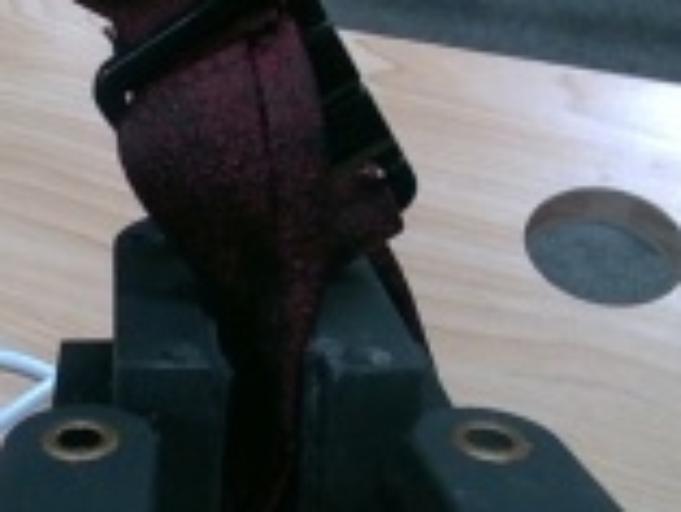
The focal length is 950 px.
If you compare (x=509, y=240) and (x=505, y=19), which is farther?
(x=505, y=19)

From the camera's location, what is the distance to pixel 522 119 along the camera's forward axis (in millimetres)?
365

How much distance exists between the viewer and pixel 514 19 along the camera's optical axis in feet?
4.720

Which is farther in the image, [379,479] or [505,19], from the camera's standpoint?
[505,19]

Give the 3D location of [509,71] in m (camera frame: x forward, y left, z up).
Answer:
(0.382, -0.063, 0.071)

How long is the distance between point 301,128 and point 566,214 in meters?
0.272

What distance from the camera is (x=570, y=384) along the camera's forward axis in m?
0.294

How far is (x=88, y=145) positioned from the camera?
357mm

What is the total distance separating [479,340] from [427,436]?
229 millimetres

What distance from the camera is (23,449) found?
68mm

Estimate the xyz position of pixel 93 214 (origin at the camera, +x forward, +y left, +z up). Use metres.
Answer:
(0.334, 0.090, 0.015)

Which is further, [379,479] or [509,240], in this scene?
[509,240]

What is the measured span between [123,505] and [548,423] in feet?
0.772

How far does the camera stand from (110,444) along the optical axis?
7.0 centimetres

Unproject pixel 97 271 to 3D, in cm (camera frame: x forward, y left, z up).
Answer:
(31.8, 8.4, -0.5)

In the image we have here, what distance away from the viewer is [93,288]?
314 millimetres

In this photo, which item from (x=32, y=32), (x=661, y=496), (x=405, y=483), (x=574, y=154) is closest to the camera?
(x=405, y=483)

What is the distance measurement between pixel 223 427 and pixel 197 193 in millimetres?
20

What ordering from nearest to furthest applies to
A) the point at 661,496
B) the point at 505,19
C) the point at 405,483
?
the point at 405,483 → the point at 661,496 → the point at 505,19

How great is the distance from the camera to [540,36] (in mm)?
1414

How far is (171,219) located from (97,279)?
0.793 ft

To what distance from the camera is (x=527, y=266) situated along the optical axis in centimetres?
32.1

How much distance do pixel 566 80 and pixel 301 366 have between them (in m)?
0.316
